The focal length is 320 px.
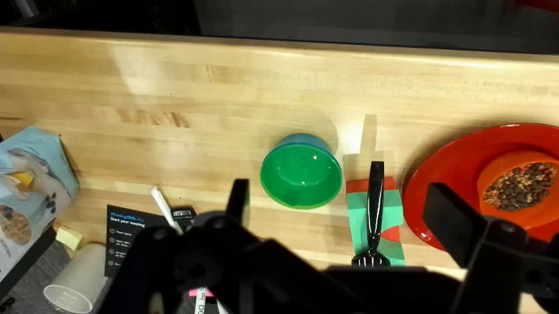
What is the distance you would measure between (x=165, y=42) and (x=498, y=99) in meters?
0.444

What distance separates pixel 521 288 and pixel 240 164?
0.470 m

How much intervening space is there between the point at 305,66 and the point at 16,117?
0.493 metres

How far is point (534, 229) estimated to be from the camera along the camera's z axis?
50.7 centimetres

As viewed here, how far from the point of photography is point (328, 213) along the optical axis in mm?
574

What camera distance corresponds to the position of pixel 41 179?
511 millimetres

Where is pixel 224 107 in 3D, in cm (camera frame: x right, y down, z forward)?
(-8.2, -7.3, 47.5)

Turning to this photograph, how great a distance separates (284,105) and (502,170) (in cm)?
30.5

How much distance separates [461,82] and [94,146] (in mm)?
573

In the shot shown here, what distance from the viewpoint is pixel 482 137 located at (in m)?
0.426

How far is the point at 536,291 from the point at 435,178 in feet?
1.305

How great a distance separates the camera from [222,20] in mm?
1406

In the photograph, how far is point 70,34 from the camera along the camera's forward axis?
450 millimetres

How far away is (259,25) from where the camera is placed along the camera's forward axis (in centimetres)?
139.1

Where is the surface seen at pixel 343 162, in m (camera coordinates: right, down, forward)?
(0.100, 0.009, 0.505)

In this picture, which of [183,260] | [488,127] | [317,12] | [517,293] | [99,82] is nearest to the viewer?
[517,293]

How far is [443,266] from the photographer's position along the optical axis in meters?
0.618

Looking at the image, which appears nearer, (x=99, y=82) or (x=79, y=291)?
(x=99, y=82)

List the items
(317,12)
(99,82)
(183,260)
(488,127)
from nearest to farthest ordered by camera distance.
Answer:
(183,260)
(488,127)
(99,82)
(317,12)

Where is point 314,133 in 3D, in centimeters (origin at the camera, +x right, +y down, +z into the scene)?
(5.2, -3.5, 48.1)

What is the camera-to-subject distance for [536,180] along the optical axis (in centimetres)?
45.3

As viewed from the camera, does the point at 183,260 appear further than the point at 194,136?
No

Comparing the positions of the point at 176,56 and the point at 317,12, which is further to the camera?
the point at 317,12
